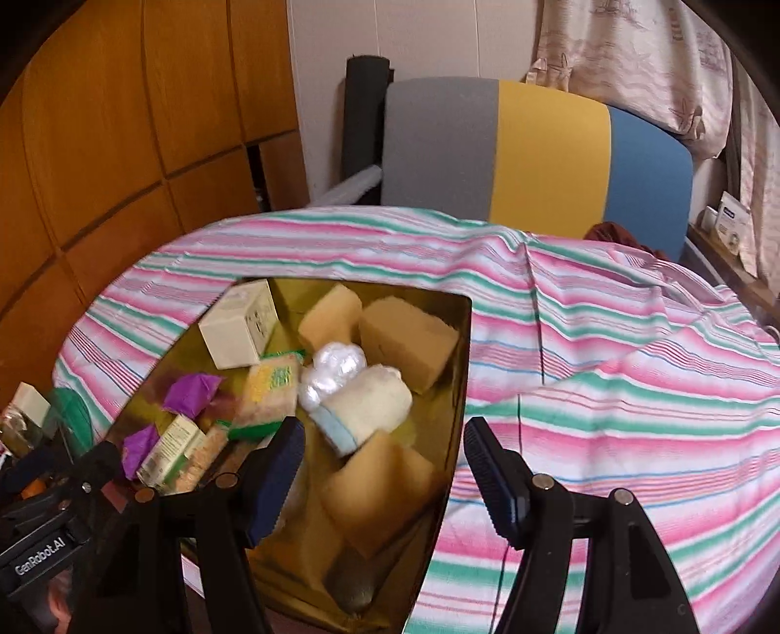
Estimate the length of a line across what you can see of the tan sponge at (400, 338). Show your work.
True span ~ 8.2 cm
Edges: (362, 314), (444, 366)
Apparent span = sqrt((444 - 362)**2 + (366 - 314)**2) = 97 px
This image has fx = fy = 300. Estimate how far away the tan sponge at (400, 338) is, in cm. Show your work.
Depth = focal length * true span / apparent span = 300 * 8.2 / 97 = 25.4 cm
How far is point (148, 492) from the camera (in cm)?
6.0
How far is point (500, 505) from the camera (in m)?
0.072
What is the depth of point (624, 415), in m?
0.208
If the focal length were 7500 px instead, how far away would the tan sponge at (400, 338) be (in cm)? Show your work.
Depth = focal length * true span / apparent span = 7500 * 8.2 / 97 = 634.0 cm
